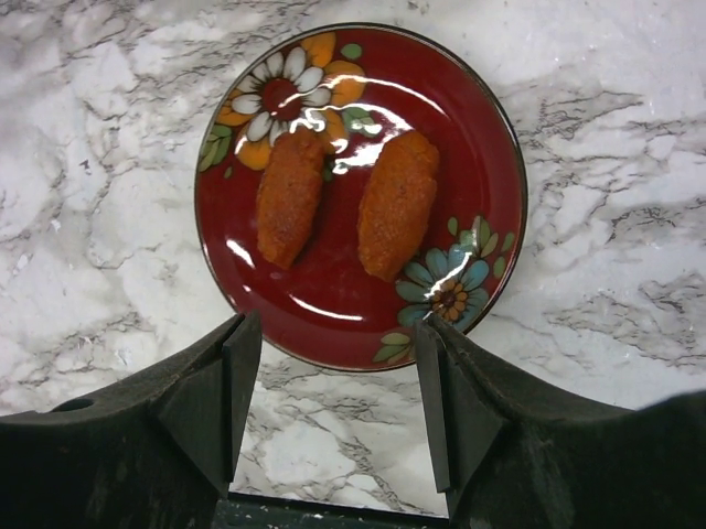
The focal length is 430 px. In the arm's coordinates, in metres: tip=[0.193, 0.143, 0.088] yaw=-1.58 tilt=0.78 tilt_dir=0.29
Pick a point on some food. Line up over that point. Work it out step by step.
Food: at (400, 190)
Spot straight below the gripper: (385, 288)
Error right in the image ≈ 0.012 m
Error up in the image ≈ 0.047 m
Image right, in the arm's axes = (cos(yaw), sin(yaw)) = (cos(-1.58), sin(-1.58)) = (-0.009, -1.000)
Image up, in the arm's axes = (-sin(yaw), cos(yaw)) = (1.000, -0.009)
Move = error right × image right + error up × image up = 0.012 × (-0.009, -1.000) + 0.047 × (1.000, -0.009) = (0.047, -0.012) m
New position = tip + move = (0.193, 0.143) + (0.047, -0.012) = (0.240, 0.131) m
Length of the move = √(0.047² + (-0.012)²) = 0.049 m
Lined up already (within 0.02 m)? 0.049 ≥ 0.02, so no
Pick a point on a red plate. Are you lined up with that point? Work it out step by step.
Red plate: at (366, 83)
Spot straight below the gripper: (385, 288)
Error right in the image ≈ -0.006 m
Error up in the image ≈ 0.096 m
Image right, in the arm's axes = (cos(yaw), sin(yaw)) = (cos(-1.58), sin(-1.58)) = (-0.009, -1.000)
Image up, in the arm's axes = (-sin(yaw), cos(yaw)) = (1.000, -0.009)
Move = error right × image right + error up × image up = -0.006 × (-0.009, -1.000) + 0.096 × (1.000, -0.009) = (0.096, 0.005) m
New position = tip + move = (0.193, 0.143) + (0.096, 0.005) = (0.289, 0.148) m
Length of the move = √(0.096² + 0.005²) = 0.096 m
Lined up (within 0.02 m)? 0.096 ≥ 0.02, so no
